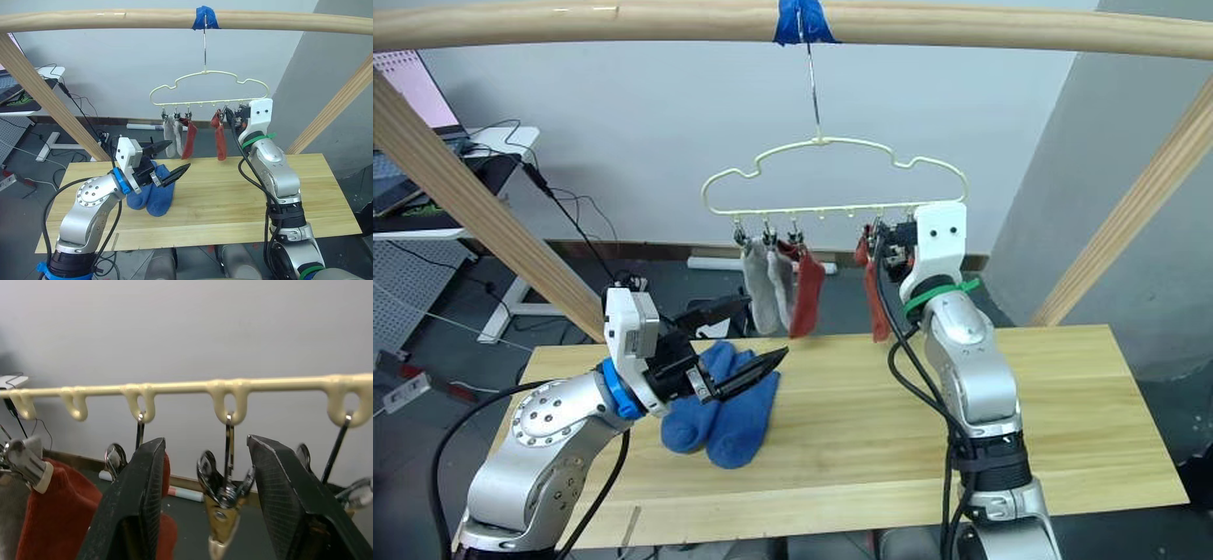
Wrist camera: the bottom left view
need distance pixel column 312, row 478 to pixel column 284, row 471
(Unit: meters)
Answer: 0.008 m
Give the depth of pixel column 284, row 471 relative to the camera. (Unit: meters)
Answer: 0.070 m
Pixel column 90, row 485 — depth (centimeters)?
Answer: 17.4 cm
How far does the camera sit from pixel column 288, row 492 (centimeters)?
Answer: 6.7 cm
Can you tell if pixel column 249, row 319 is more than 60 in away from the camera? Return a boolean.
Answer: false
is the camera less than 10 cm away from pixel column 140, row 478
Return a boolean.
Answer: true
